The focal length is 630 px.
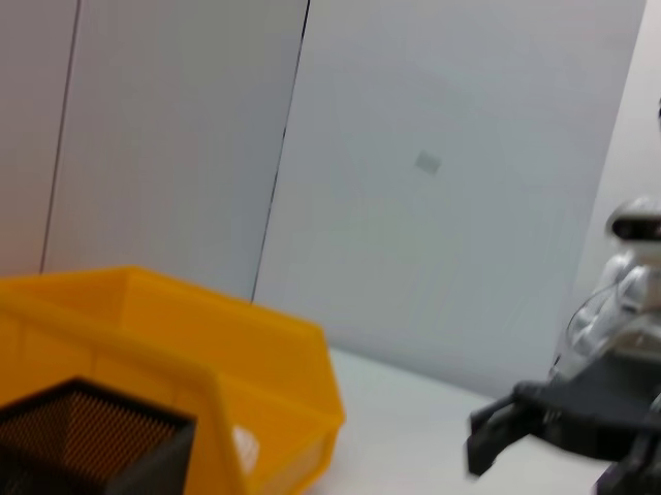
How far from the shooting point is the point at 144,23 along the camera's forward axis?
52.6 cm

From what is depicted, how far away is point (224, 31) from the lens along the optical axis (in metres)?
0.642

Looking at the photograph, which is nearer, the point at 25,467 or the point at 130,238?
the point at 25,467

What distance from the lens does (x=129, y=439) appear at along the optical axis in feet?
1.019

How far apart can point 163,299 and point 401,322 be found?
392 mm

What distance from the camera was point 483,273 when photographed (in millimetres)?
790

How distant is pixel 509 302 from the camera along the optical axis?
0.786 m

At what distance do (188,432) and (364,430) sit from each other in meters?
0.330

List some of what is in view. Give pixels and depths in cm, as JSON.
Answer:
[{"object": "trash can", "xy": [208, 352], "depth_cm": 49.1}]

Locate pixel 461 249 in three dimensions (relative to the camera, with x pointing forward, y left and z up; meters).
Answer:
(0.794, -0.174, 0.002)

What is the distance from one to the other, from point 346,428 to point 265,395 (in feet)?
0.488

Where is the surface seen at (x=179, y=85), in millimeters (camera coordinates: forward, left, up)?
(590, 134, 155)

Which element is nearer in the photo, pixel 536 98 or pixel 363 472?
pixel 363 472

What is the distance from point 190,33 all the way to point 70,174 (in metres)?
0.190

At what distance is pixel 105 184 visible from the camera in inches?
20.74

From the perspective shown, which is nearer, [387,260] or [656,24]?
[387,260]

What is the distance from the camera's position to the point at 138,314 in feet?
1.694

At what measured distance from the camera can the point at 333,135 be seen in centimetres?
82.0
